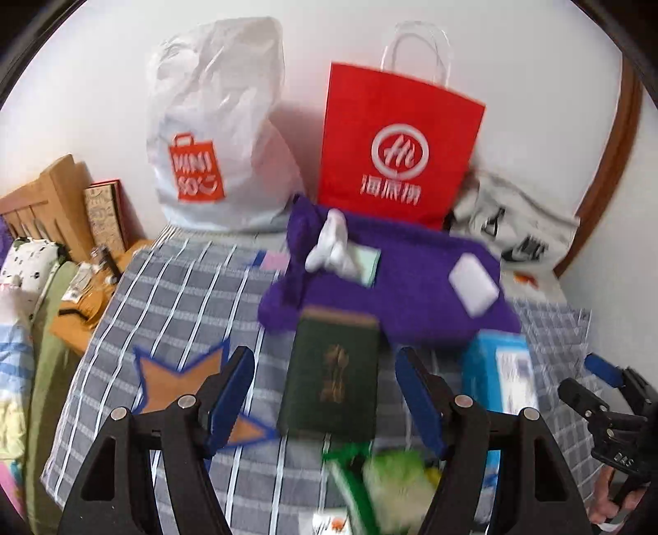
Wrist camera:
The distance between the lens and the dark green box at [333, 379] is 0.199 m.
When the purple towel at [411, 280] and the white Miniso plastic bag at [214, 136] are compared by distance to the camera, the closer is the white Miniso plastic bag.
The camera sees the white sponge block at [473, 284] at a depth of 0.338 m.
